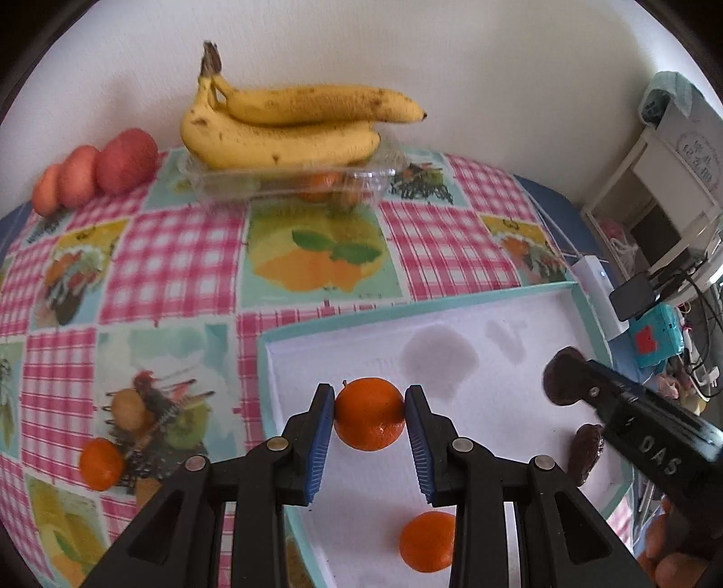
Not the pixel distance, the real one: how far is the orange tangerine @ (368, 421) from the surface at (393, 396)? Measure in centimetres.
1.6 centimetres.
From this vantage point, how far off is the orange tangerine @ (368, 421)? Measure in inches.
4.3 inches.
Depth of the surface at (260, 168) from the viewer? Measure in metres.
0.162 metres.
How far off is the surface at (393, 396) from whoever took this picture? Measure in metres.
0.117 metres.
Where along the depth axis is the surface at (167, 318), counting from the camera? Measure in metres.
0.154 metres.
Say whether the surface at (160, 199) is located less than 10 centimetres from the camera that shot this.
Nope.
